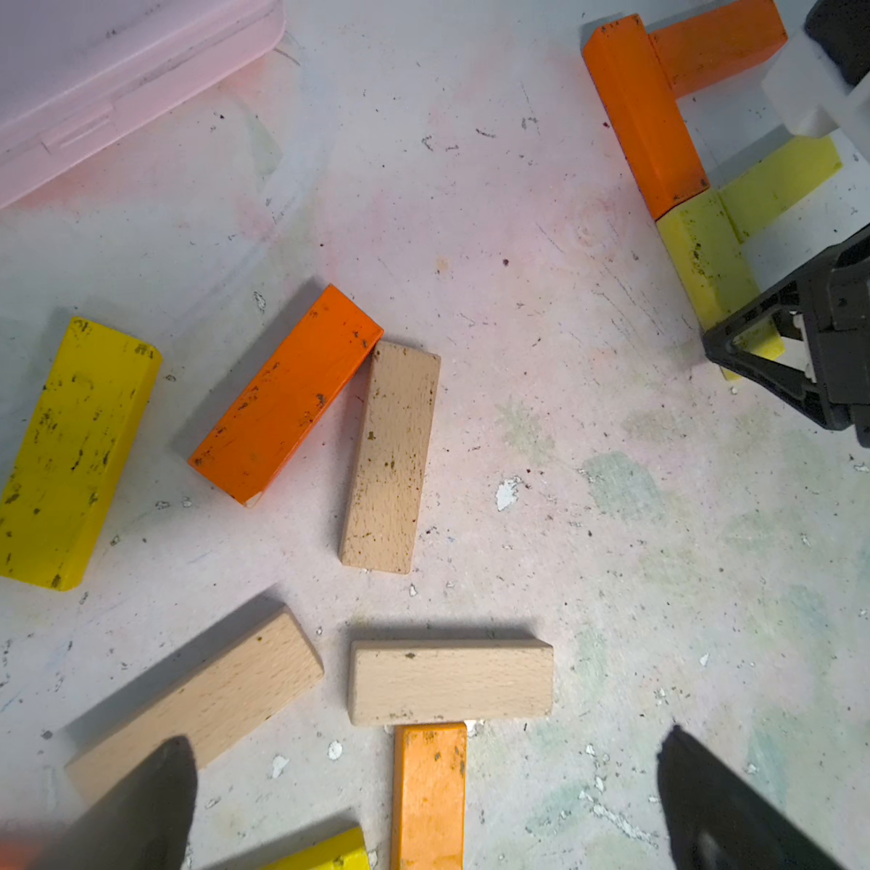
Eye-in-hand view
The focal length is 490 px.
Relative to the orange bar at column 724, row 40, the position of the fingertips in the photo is lower.
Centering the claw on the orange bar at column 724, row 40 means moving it 15.5 cm to the right and 15.8 cm up.
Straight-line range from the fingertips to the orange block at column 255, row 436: 13.1 cm.
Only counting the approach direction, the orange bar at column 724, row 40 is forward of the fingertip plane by 25.8 cm.
